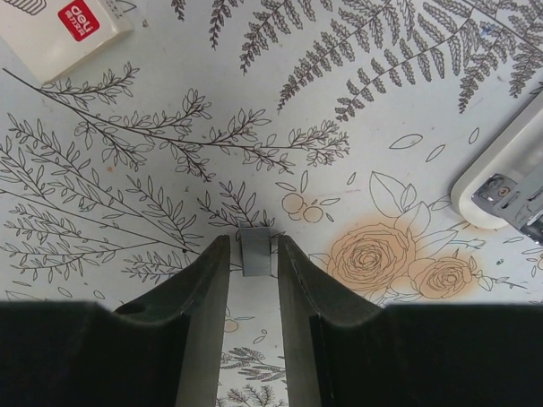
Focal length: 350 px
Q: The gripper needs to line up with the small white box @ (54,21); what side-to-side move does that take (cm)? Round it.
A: left 5
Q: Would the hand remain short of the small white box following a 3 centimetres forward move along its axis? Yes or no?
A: No
